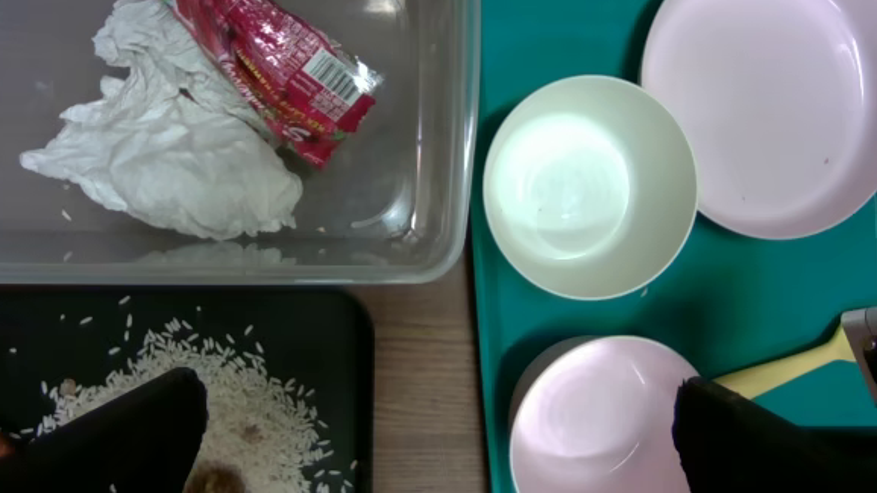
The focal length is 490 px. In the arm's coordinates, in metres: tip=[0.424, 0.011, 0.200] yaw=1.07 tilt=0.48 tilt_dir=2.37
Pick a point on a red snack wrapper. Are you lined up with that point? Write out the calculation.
Red snack wrapper: at (304, 82)
Spot straight below the gripper: (392, 280)
Offset right in the picture ≈ -0.049 m
Offset up in the picture ≈ 0.108 m
Picture right, in the arm's axes = (cos(yaw), sin(yaw)) = (cos(1.07), sin(1.07)) = (0.480, 0.877)
Picture up, in the arm's axes = (-sin(yaw), cos(yaw)) = (-0.877, 0.480)
Move = offset right * picture right + offset up * picture up = -0.049 * (0.480, 0.877) + 0.108 * (-0.877, 0.480) = (-0.118, 0.009) m
Goal = tip + move = (0.424, 0.011) + (-0.118, 0.009) = (0.306, 0.020) m
Length of the move = sqrt((-0.118)^2 + 0.009^2) = 0.118 m
Lined up (within 0.02 m)? 0.118 >= 0.02, so no
